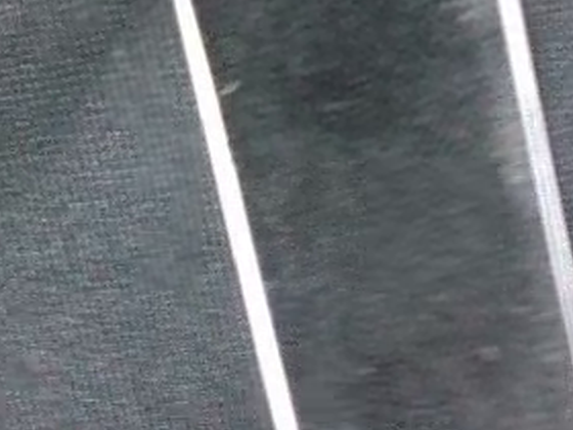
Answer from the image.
**Question:** Please determine how far apart the eraser at (389, 201) and the spot at pixel (131, 426) are. Measure in mm.
**Answer:** 74 millimeters

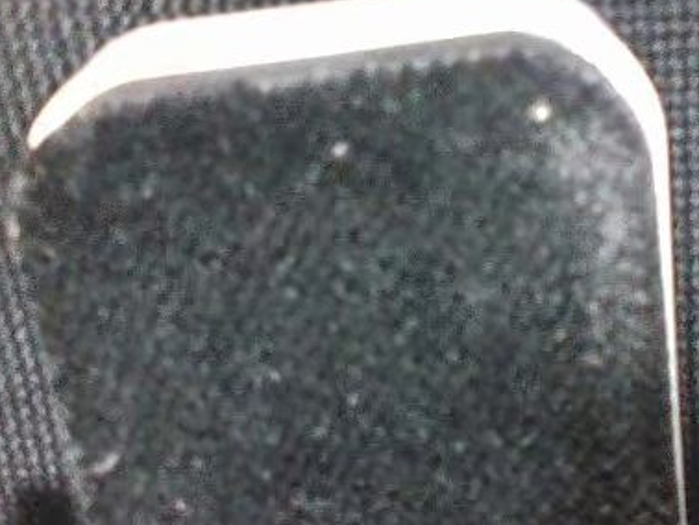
**Question:** Please determine how far apart the eraser at (359, 368) and the spot at pixel (74, 368) are. Measure in mm.
**Answer:** 24 millimeters

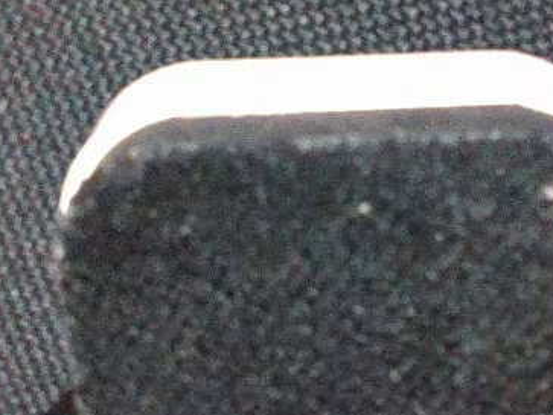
**Question:** Please determine how far apart the block at (358, 299) and the spot at pixel (533, 6) are. Measure in mm.
**Answer:** 46 millimeters

